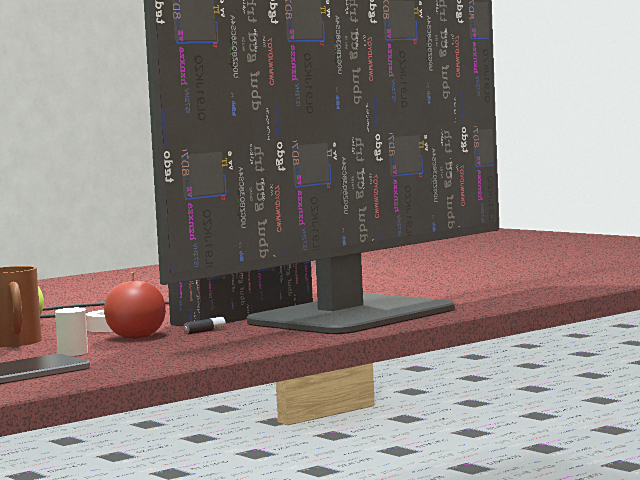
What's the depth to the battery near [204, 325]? 5.7 ft
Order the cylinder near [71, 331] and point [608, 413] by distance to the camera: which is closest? the cylinder near [71, 331]
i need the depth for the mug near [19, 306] 5.5 ft
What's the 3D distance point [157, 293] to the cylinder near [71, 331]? 0.4 ft
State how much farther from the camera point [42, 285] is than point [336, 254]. 1.6 ft
